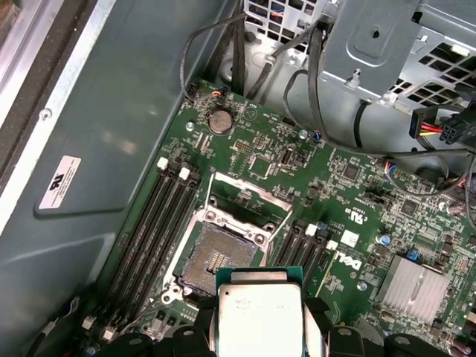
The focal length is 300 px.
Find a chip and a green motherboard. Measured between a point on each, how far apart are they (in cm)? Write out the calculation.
Chip: pixel (351, 172), depth ~ 25.7 cm
Green motherboard: pixel (329, 198), depth ~ 25.7 cm
Offset in the image plane ~ 3.0 cm
Depth offset = 25.7 - 25.7 = 0.0 cm
Distance = sqrt(offset in the image plane**2 + depth offset**2) = sqrt(3.0**2 + 0.0**2) = 3.0 cm
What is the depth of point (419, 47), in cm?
19.9
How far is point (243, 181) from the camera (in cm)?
26.0
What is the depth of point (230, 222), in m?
0.25
